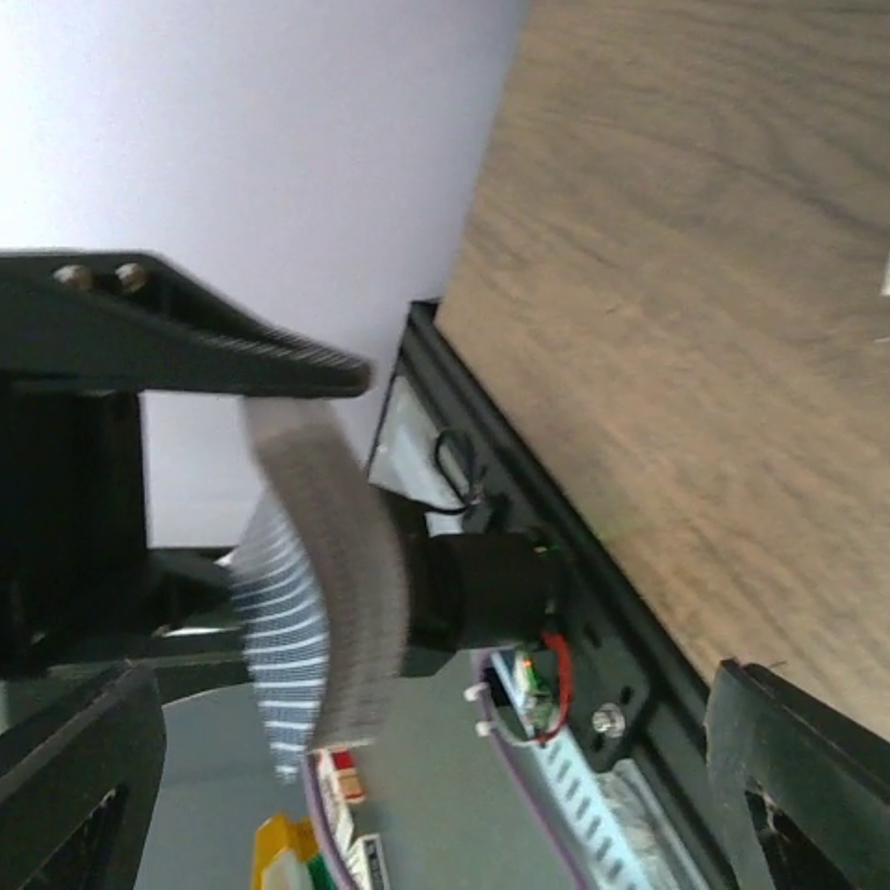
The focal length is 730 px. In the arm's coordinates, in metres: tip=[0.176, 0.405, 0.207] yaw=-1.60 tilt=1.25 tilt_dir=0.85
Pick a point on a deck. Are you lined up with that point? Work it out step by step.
Deck: at (319, 584)
Spot straight below the gripper: right of the picture
Offset right in the picture: about -0.024 m
Offset up in the picture: about 0.016 m
Picture right, in the arm's axes = (cos(yaw), sin(yaw)) = (cos(-1.60), sin(-1.60)) = (-0.029, -1.000)
Picture up, in the arm's axes = (-sin(yaw), cos(yaw)) = (1.000, -0.029)
Move = offset right * picture right + offset up * picture up = -0.024 * (-0.029, -1.000) + 0.016 * (1.000, -0.029) = (0.017, 0.024) m
Target = tip + move = (0.176, 0.405) + (0.017, 0.024) = (0.193, 0.429) m
Distance to move = sqrt(0.017^2 + 0.024^2) = 0.029 m
Lined up (within 0.02 m)? 0.029 >= 0.02, so no
